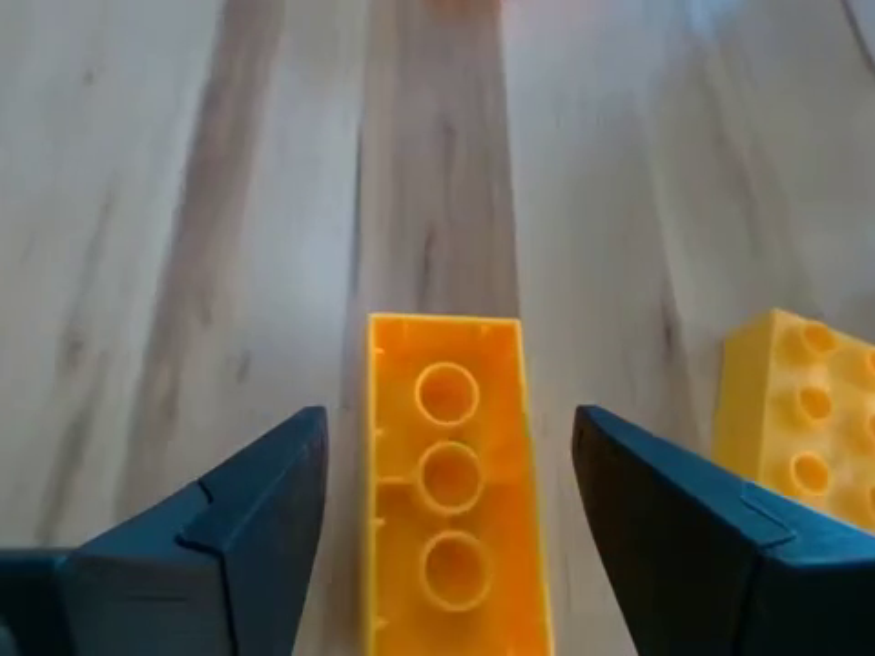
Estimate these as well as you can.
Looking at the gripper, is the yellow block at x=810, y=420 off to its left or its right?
Right, no doubt.
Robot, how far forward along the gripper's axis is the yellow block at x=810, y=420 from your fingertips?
1.3 centimeters in the pointing direction.
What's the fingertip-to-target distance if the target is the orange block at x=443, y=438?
It's 0.6 centimeters.
